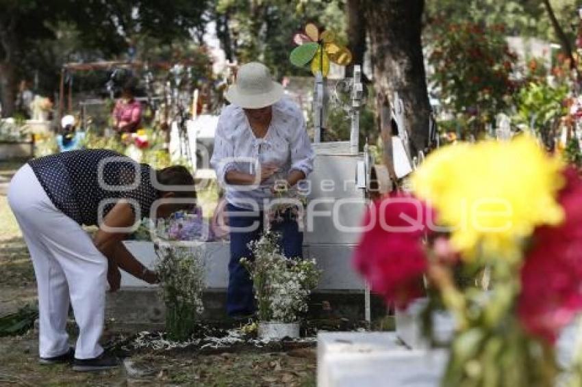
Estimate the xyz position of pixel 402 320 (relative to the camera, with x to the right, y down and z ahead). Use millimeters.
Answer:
(347, 393, 5047)

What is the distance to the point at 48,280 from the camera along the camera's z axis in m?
9.32

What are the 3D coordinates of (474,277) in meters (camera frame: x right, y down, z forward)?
(0.91, 0.42, 8.13)

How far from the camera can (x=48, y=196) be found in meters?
8.84

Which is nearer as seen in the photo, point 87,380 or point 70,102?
point 87,380

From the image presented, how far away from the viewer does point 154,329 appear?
10623 mm

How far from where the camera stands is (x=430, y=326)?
13.0ft

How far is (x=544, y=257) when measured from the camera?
3.65m

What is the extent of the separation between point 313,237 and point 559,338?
676cm

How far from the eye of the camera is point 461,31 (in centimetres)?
2681

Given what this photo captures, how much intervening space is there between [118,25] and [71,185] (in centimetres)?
5096

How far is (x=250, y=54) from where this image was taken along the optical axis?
4654cm

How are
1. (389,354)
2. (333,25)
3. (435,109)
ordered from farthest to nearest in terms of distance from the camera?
(333,25), (435,109), (389,354)

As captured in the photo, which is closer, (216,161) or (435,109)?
(216,161)

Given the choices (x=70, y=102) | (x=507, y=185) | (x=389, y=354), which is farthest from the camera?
(x=70, y=102)

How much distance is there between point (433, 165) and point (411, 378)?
0.74 metres

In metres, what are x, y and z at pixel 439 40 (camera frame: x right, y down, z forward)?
(2.54, -2.62, 27.89)

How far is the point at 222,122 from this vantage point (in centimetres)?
1055

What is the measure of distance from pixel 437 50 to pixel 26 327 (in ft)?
56.9

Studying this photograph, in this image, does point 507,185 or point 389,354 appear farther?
point 389,354

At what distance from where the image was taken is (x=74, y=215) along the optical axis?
8935mm

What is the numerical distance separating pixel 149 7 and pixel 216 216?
44.7m

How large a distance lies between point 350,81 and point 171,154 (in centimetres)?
1317
